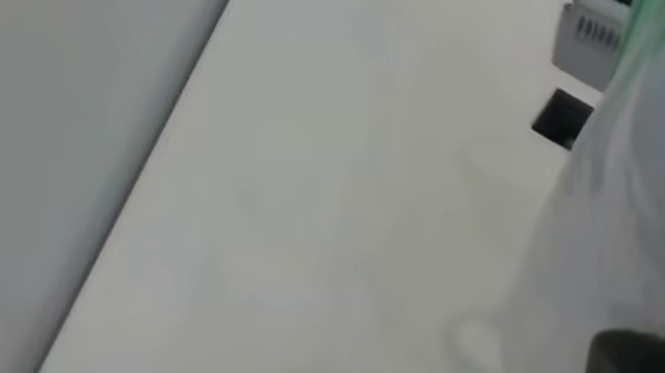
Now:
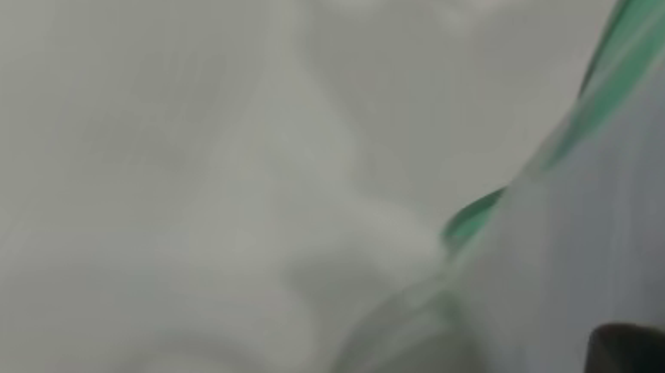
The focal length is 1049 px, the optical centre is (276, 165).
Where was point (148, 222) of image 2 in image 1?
out of view
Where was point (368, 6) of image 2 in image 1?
[507, 369]
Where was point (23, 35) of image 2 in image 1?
out of view
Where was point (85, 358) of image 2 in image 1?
out of view
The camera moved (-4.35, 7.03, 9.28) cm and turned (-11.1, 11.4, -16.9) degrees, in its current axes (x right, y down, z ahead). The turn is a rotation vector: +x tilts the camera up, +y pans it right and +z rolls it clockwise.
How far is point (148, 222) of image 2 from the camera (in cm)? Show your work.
Match in image 1: out of view, so can't triangulate
Depth ≈ 30.1 cm
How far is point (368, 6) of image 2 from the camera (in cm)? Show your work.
Match in image 1: (507, 369)
Lens distortion: small
With the camera's turn undone = (507, 369) rotated by (11.1, -11.4, 16.9) degrees = (257, 189)
Disparity in y = 189 - 6 = 183 px
Pixels from centre = 189 - 165 = 24 px
Depth = (focal length · move down - pixels from centre · move ahead) / disparity = (1049 · 7.03 - 24 · 9.28) / 183 = (7374.47 - 222.72) / 183 = 7151.75 / 183 = 39.1 cm
